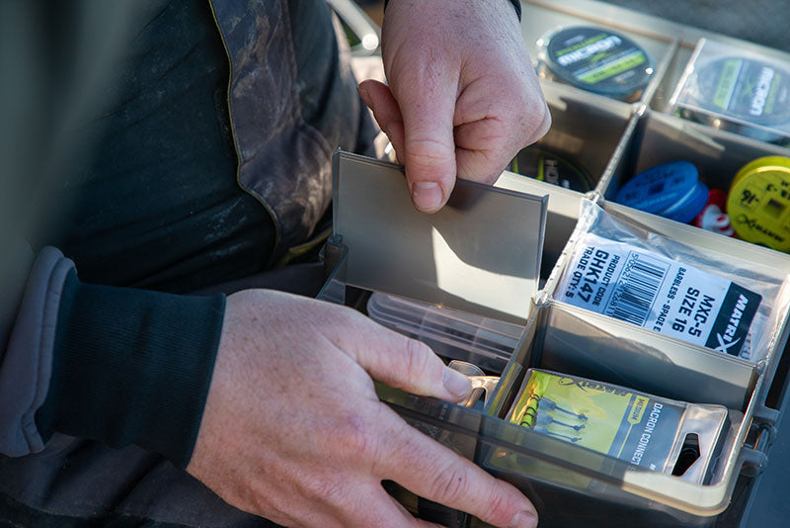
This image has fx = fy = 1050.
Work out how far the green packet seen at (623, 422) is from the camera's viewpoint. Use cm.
35.2 centimeters
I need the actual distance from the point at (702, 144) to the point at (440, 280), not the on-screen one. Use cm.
16.1 centimeters
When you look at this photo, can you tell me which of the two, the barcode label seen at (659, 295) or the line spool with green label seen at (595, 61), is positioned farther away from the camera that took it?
The line spool with green label
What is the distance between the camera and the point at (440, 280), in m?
0.395 meters
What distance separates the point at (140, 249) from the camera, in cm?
39.9 centimeters
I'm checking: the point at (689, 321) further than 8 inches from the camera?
Yes
